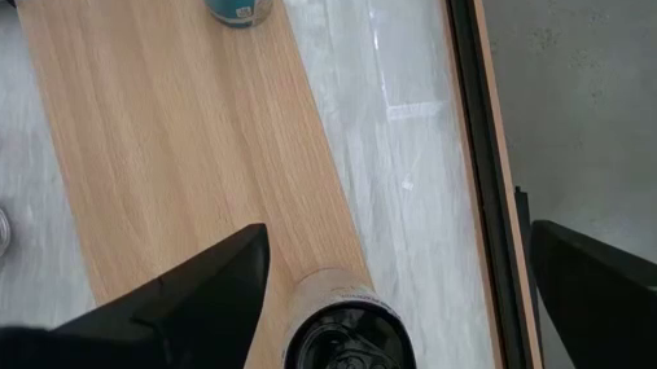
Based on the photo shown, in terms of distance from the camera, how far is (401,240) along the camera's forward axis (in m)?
0.373

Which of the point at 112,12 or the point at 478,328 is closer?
the point at 112,12

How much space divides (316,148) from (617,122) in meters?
1.345

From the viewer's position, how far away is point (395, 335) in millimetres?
165

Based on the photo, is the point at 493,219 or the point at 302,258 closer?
the point at 302,258

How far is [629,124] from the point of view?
128.4 centimetres

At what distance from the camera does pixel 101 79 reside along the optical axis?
0.330 m

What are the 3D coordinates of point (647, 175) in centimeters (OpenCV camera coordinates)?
(102.1, -2.8, 127.2)

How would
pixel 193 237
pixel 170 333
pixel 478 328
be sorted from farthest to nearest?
pixel 478 328
pixel 193 237
pixel 170 333

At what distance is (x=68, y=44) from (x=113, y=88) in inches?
1.92

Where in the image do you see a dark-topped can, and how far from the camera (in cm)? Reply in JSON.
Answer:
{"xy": [349, 359], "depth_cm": 16.4}

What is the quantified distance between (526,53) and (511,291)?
1157 mm

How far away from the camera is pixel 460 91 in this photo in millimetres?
391

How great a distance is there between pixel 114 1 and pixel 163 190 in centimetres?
15.4

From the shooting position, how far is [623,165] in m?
1.271

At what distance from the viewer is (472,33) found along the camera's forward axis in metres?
0.389

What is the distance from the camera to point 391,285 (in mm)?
368

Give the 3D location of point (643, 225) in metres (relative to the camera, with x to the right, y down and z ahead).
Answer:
(0.992, 0.131, 1.255)
